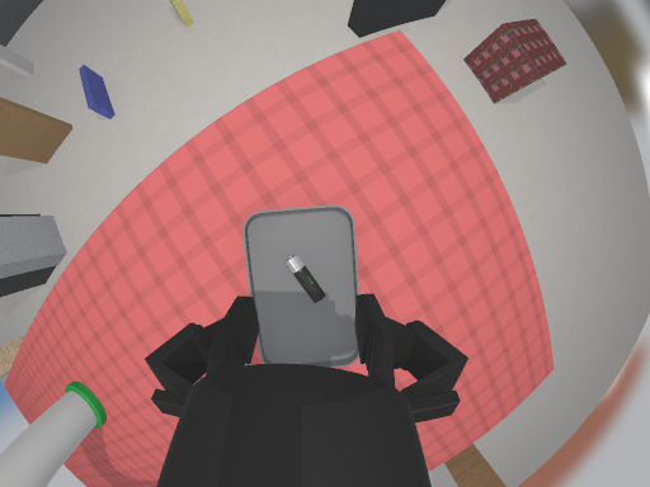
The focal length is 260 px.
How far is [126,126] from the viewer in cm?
103.9

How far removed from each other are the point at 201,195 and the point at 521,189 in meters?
1.712

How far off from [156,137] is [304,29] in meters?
0.983

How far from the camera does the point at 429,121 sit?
25.6cm

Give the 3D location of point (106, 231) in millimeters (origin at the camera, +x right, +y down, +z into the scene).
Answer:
(-265, -15, 234)

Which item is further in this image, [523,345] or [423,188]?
[523,345]

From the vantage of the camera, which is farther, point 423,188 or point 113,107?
point 113,107

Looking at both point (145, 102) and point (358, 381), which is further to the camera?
point (145, 102)

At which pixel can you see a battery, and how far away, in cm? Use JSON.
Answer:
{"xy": [305, 278], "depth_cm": 24.1}

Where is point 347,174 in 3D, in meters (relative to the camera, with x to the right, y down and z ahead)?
(0.022, -0.070, 0.253)

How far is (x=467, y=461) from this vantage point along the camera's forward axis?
2.640ft

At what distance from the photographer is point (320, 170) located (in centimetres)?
25.1

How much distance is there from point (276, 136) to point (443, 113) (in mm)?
195

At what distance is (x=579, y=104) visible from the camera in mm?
1272

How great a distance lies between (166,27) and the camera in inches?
38.94

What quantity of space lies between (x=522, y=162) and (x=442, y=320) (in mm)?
1593

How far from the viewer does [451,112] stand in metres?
0.257

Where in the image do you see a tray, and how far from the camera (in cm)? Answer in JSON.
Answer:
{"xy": [285, 297], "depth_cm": 25.6}

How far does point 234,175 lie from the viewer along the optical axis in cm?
24.4
